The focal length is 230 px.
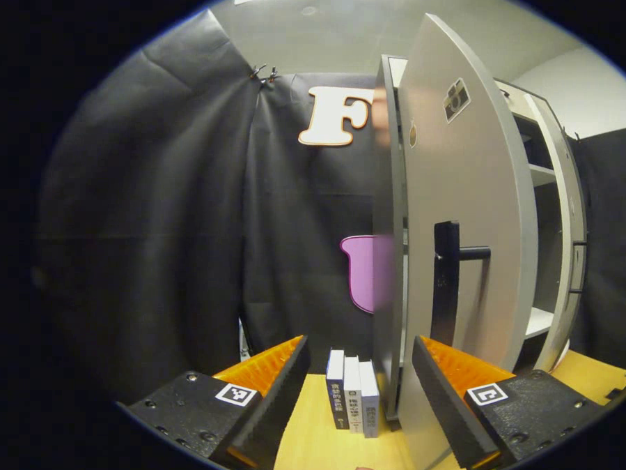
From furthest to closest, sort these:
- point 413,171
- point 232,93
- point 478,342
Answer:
point 232,93
point 413,171
point 478,342

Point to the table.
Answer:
(308, 455)

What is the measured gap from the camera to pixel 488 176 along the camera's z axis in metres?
0.107

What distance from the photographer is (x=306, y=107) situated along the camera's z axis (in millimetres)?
676

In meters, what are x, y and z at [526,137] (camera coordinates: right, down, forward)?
(0.570, -0.337, 0.347)

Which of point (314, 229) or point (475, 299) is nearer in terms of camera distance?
point (475, 299)

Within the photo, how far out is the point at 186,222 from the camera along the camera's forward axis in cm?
44.9

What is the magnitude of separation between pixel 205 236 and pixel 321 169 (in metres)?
0.411

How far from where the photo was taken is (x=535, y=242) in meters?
0.073

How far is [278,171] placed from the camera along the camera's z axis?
2.278 ft

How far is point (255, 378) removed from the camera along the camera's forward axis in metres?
0.086

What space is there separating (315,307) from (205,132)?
666 millimetres

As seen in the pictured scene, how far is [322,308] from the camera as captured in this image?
68.6 cm

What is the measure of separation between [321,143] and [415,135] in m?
0.459

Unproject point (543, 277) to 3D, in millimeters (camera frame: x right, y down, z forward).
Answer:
(632, 136, 358)

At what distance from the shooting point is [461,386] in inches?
2.35

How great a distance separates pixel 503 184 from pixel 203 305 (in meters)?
0.594

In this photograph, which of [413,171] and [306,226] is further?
[306,226]
